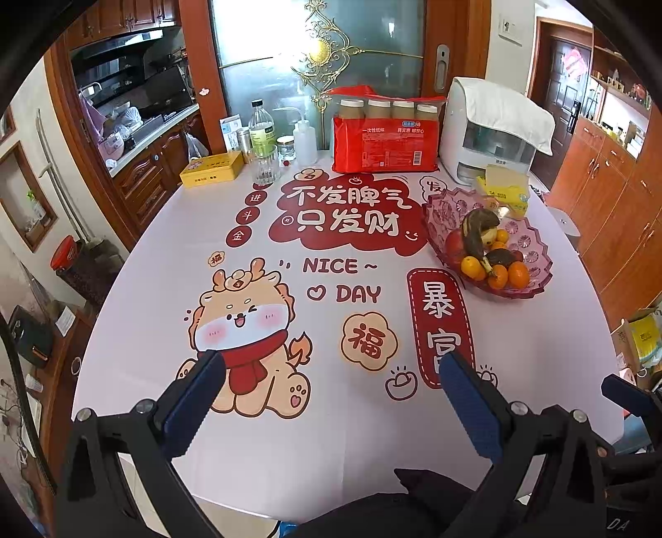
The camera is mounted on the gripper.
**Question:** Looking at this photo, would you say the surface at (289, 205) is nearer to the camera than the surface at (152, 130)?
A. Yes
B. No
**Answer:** A.

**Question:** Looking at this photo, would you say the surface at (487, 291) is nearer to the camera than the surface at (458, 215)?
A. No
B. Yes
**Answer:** B.

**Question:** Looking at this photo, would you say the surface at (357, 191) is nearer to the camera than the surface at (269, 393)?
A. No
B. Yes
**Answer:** A.

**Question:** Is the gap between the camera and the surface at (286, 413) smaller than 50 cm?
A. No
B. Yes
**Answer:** B.

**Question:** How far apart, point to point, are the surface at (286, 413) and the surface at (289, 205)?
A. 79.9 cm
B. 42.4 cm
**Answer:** B.

